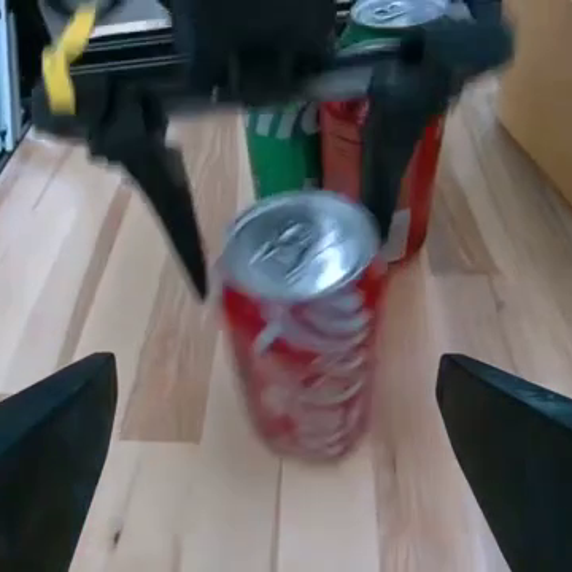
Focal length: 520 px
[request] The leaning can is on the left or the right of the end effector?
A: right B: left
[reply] A: right
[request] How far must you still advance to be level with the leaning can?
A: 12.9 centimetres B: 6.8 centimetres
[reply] B: 6.8 centimetres
